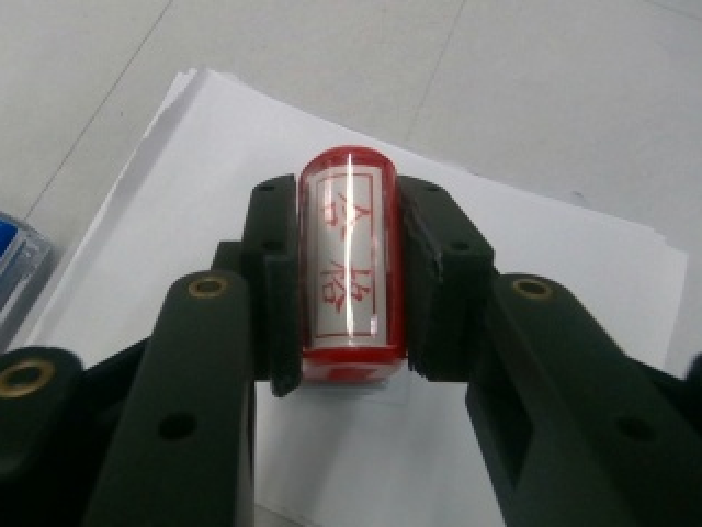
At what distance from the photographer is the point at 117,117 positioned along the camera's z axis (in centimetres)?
14.2

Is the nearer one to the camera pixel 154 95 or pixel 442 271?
pixel 442 271

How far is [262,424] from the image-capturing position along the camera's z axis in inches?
4.70

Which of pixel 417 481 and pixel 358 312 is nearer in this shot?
pixel 358 312

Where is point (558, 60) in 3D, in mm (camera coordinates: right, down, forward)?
(70, -69, 167)

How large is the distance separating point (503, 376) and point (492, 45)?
12.9 cm

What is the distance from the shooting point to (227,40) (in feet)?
0.507

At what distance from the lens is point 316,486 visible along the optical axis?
11.7cm

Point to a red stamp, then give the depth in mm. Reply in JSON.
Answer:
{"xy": [347, 268], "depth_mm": 99}

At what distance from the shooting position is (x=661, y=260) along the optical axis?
0.148 meters

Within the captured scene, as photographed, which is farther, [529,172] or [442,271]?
[529,172]

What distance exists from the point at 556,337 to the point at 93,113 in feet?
0.466

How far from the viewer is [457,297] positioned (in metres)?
0.086

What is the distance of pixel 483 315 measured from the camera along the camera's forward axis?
84 mm

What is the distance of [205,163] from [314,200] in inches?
2.01

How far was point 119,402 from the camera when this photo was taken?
7.0cm

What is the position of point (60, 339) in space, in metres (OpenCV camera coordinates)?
(-0.077, 0.020, 0.119)

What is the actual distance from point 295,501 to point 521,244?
94 mm
